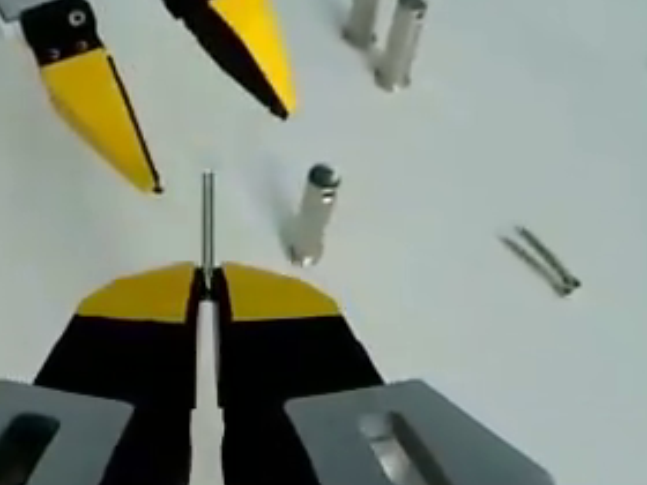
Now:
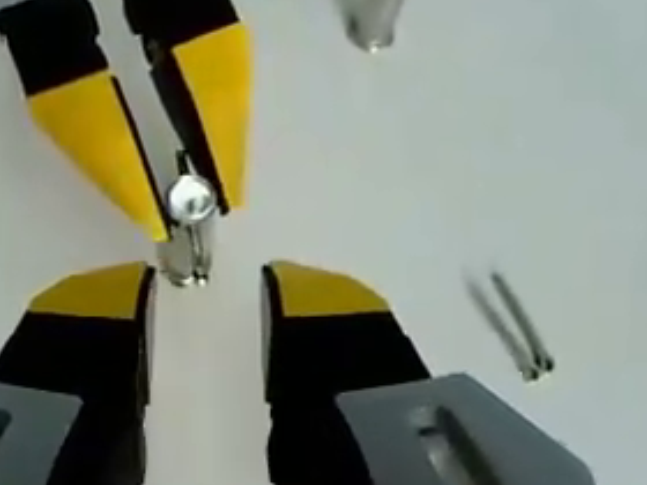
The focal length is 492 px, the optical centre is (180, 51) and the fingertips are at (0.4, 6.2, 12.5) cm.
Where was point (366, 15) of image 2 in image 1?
[387, 65]
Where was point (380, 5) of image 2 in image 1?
[397, 57]
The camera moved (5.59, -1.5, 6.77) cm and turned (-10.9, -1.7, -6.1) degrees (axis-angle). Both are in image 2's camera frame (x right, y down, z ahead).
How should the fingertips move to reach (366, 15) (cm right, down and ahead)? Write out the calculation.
Match in image 1: (387, 65)
Lens distortion: too large to triangulate
Depth ≈ 22.8 cm
Right of the camera ≈ 9.1 cm
Down from the camera ≈ -1.8 cm
From the fingertips = (right, down, depth) − fingertips = (9.1, -1.8, 22.8) − (0.4, 6.2, 12.5) = (8.7, -8.0, 10.3) cm
Would closing now pinch that exact spot? no
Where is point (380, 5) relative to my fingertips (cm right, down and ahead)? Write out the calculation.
Match in image 1: (397, 57)
Lens distortion: too large to triangulate
Depth ≈ 21.7 cm
Right of the camera ≈ 9.4 cm
Down from the camera ≈ -2.2 cm
From the fingertips = (right, down, depth) − fingertips = (9.4, -2.2, 21.7) − (0.4, 6.2, 12.5) = (9.0, -8.4, 9.2) cm
Would closing now pinch that exact spot? no
